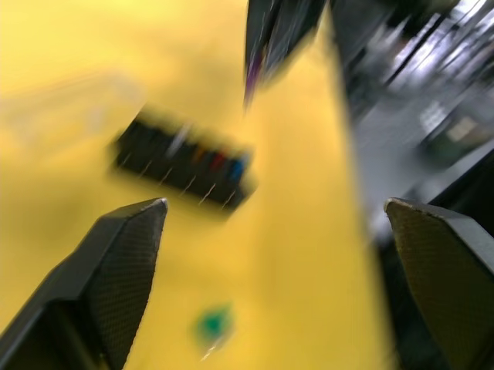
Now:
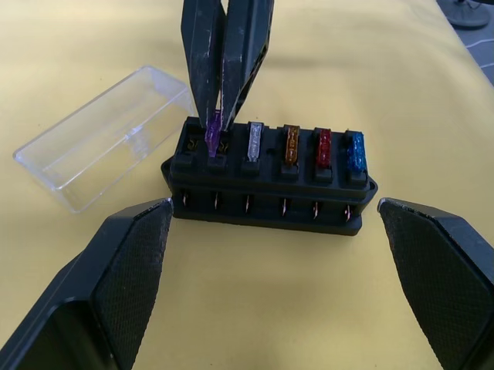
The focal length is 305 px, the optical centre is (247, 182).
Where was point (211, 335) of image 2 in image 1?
hidden
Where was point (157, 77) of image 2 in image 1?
[122, 81]
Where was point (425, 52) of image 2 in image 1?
[324, 116]
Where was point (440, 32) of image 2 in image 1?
[339, 105]
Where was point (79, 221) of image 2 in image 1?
[38, 173]
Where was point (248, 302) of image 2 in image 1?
hidden
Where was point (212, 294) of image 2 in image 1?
hidden
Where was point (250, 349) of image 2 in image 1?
hidden
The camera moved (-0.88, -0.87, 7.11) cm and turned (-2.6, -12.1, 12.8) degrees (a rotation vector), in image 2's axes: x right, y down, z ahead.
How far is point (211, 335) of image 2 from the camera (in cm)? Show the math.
Same point in image 1: hidden, so can't triangulate
Estimated depth ≈ 11.6 cm
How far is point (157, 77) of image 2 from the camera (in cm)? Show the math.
Same point in image 1: (122, 81)
Lens distortion: small
Corrected for the turn = (122, 81) rotated by (2.6, 12.1, -12.8) degrees = (171, 95)
Disparity in y = 95 - 77 = 18 px
Pixels from centre = 95 - 182 = -87 px
Depth = (focal length * move down - pixels from centre * move ahead) / disparity = (305 * (-0.87) - (-87) * 7.11) / 18 = (-265.35 - (-618.57)) / 18 = 353.22 / 18 = 19.6 cm
